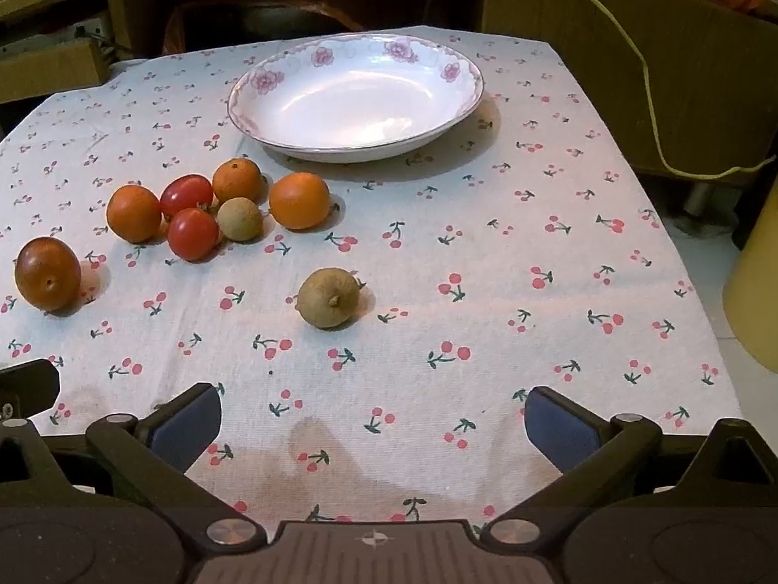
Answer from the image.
<question>Estimate the true distance between the brown longan at (240, 218) and the dark red plum at (48, 275). A rough figure will do.</question>
<answer>~11 centimetres</answer>
<question>Before I pick it up, is the brown longan wider than 4.8 centimetres? Reply YES or NO.</question>
<answer>NO.</answer>
<question>How far is the brown longan from where the picture was taken? A rough figure will do.</question>
<answer>Estimated at 26 centimetres.</answer>
